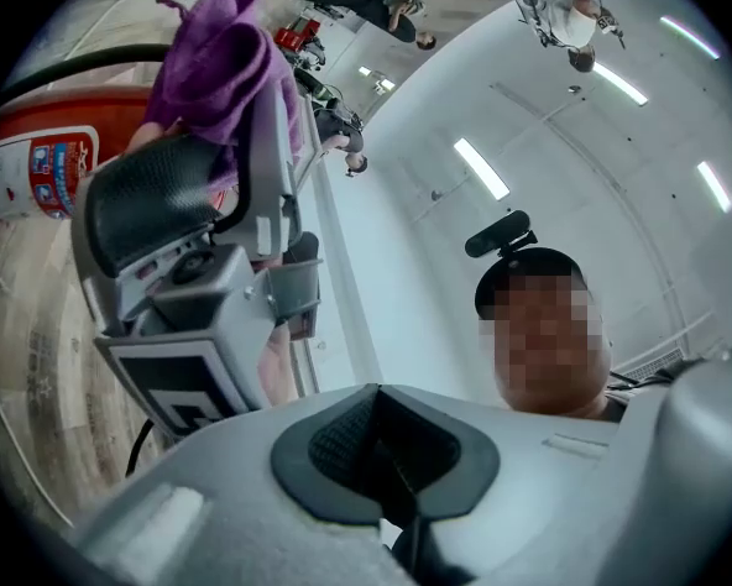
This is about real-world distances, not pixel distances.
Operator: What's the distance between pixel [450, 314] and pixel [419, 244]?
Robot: 1.21 m
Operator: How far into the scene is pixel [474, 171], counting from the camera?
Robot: 1.95 m
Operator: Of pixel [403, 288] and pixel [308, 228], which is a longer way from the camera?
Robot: Pixel [403, 288]
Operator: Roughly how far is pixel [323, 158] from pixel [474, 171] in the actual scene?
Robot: 2.04 m
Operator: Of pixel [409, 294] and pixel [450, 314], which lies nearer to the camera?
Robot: Pixel [409, 294]
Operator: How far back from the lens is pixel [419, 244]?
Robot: 2.87 m
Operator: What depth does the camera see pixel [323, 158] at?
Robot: 2.28 m
